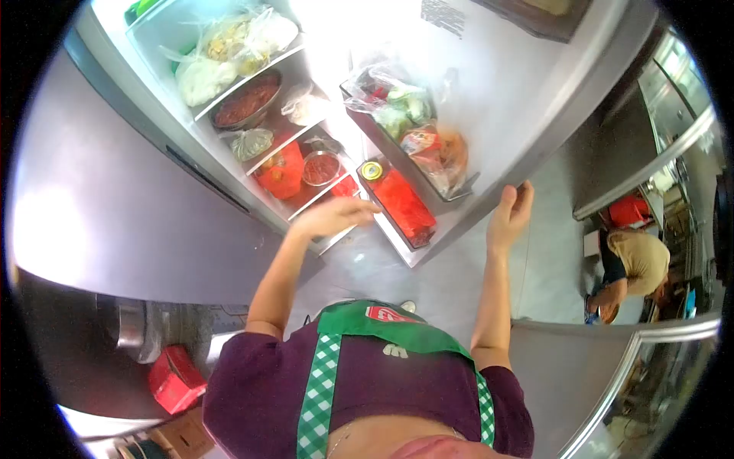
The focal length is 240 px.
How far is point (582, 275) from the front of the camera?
1406 mm

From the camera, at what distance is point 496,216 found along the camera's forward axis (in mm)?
306

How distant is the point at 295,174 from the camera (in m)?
0.826

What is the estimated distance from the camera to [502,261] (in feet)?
1.107

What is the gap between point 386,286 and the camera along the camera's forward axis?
1383 millimetres

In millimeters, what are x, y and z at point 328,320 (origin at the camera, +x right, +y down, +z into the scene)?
(-58, 119, 284)

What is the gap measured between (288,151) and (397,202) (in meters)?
0.460

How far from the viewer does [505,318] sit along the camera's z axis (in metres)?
0.353

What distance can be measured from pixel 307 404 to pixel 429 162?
0.344m

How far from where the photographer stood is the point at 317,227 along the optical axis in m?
0.369

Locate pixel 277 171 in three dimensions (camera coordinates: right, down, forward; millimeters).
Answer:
(-342, -201, 782)

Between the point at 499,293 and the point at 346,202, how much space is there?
0.993 feet

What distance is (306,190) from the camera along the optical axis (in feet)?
3.045

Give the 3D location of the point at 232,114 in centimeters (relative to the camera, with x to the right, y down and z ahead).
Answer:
(-45.5, -36.5, 59.5)

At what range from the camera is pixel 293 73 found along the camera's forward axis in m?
0.663
